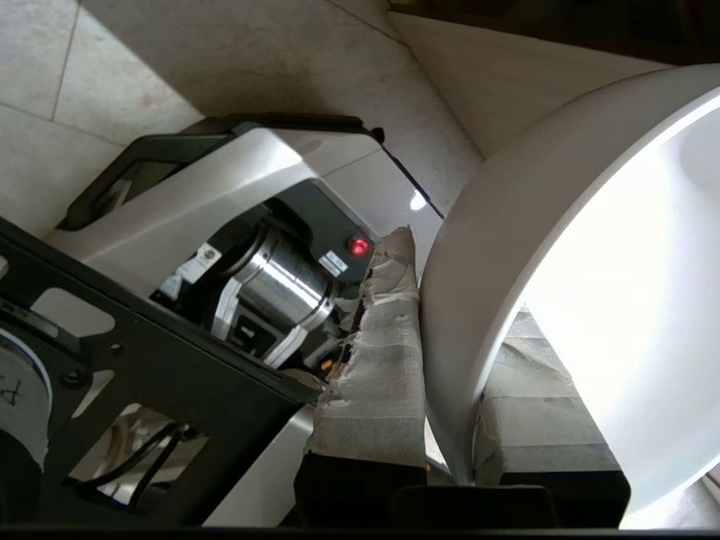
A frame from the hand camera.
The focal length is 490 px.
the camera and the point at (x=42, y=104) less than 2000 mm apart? yes
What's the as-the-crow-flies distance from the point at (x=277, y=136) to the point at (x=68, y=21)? 360 mm
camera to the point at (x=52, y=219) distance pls 796 mm
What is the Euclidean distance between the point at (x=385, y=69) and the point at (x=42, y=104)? 522 mm
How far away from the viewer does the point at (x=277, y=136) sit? 603 mm
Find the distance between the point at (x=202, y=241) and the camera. 630 mm
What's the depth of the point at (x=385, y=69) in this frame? 844 mm
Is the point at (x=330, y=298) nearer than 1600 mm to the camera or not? yes
